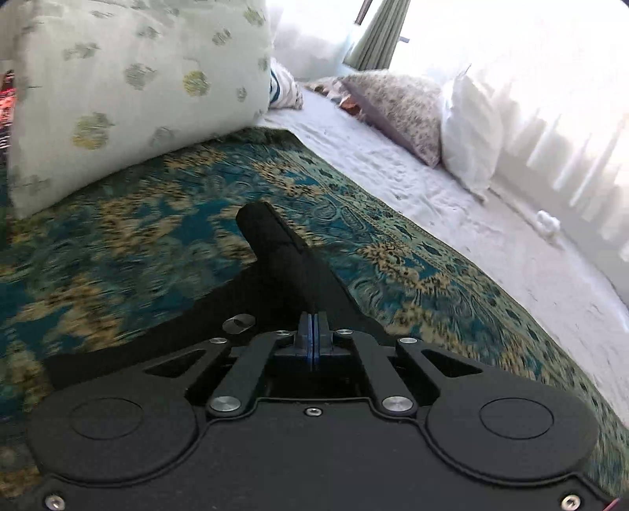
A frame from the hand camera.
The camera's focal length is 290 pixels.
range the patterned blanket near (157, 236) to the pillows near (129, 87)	0.18 meters
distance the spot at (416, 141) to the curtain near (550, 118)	0.86 meters
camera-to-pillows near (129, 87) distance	0.25 meters
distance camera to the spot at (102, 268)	0.20 meters
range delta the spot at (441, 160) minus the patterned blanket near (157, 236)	0.57 meters
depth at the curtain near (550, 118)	0.93 meters
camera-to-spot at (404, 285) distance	0.32 meters
